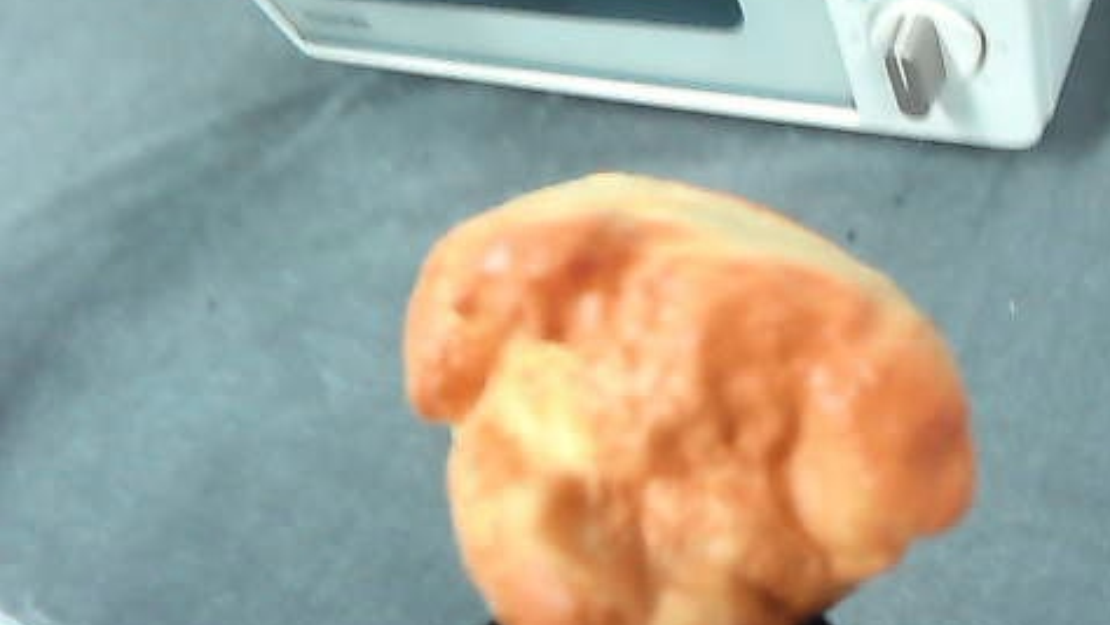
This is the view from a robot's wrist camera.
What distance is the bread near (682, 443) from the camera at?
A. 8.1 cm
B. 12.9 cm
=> A. 8.1 cm
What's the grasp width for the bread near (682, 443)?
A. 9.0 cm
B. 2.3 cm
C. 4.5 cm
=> C. 4.5 cm
